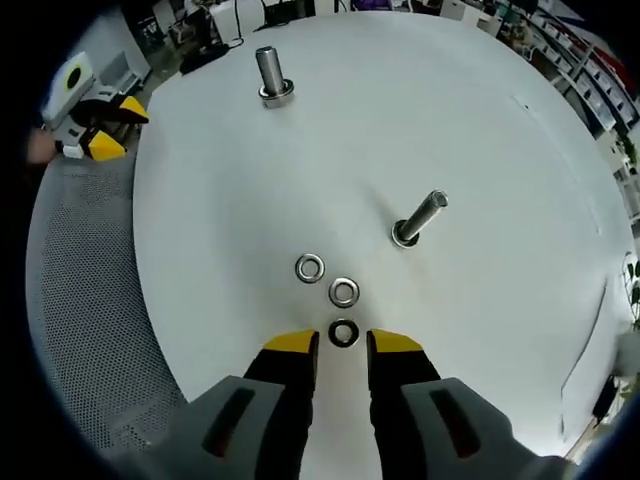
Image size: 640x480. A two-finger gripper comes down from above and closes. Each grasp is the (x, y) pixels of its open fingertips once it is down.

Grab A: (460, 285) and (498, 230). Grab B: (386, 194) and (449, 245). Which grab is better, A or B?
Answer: B

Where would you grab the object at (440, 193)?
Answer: [[407, 255], [427, 192]]

